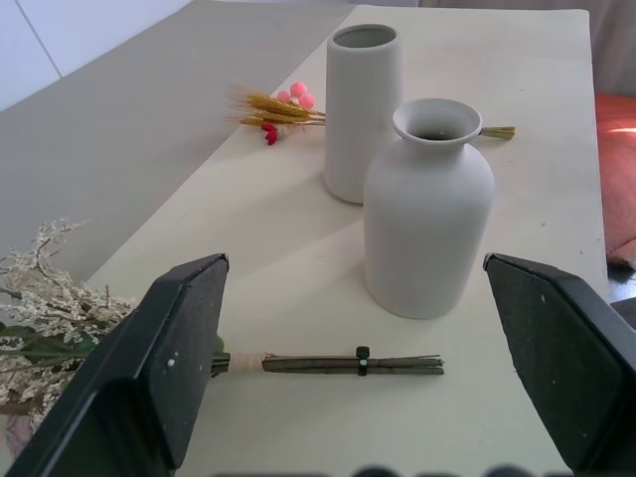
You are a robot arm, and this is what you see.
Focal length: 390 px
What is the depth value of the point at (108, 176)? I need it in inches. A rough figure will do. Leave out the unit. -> 17
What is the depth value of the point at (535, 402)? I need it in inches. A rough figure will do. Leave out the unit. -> 3
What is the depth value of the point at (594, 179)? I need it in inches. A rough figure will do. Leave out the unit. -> 14
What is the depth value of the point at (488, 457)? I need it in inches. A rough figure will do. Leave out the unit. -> 8
